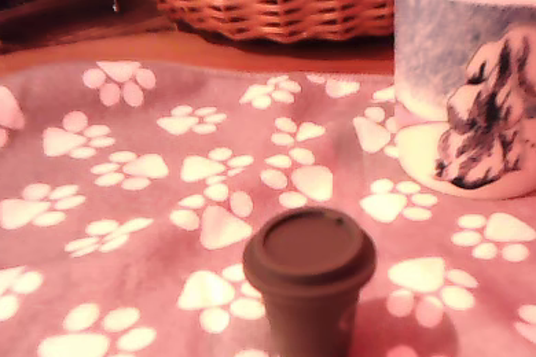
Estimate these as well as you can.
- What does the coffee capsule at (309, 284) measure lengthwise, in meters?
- It's 0.046 m long.
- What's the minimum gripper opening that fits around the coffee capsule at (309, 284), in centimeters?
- It measures about 3.1 cm.
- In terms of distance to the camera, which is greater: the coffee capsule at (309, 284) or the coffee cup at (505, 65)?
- The coffee cup is the farther one.
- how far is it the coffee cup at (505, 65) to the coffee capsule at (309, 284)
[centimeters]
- That's roughly 11.8 cm.
